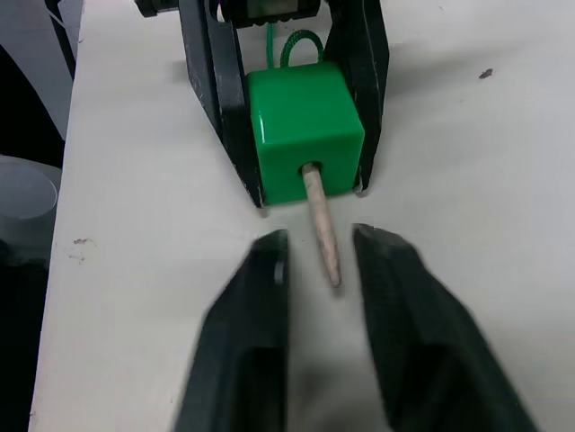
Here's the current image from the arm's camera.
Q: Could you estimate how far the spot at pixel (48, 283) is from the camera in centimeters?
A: Approximately 10.5 cm.
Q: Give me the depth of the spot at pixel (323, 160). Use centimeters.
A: That's 9.9 cm.
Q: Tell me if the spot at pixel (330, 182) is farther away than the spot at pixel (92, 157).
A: no
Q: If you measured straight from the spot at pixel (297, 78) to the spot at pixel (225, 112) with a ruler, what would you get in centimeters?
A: Close to 2.3 cm.
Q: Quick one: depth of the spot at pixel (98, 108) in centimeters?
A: Roughly 14.1 cm.
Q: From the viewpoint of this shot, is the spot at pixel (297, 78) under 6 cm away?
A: no
